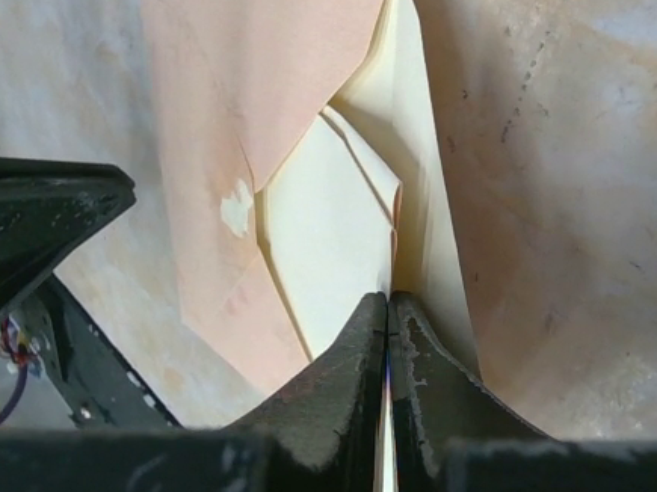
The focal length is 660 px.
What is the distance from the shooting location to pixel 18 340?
0.519m

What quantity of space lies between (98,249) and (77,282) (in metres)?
0.056

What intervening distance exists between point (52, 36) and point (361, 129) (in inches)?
7.50

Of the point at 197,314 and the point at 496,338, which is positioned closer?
the point at 496,338

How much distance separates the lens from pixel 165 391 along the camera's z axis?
1.108 feet

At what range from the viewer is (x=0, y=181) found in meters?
0.221

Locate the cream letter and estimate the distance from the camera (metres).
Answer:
(328,225), 0.172 metres

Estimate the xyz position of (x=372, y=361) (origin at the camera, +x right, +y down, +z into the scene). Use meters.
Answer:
(0.007, 0.018, 0.102)

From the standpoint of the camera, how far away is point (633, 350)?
11.9 cm

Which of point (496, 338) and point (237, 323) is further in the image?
point (237, 323)

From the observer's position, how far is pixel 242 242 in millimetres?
217

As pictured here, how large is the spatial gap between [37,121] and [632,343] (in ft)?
1.003

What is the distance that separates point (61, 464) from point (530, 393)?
0.410 feet

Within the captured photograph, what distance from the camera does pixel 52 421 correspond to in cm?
54.8

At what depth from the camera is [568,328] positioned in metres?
0.129

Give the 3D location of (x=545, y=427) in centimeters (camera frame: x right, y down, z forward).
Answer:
(4.9, 4.1, 14.3)

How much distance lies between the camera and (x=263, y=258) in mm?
209

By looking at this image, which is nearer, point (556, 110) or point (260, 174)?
point (556, 110)
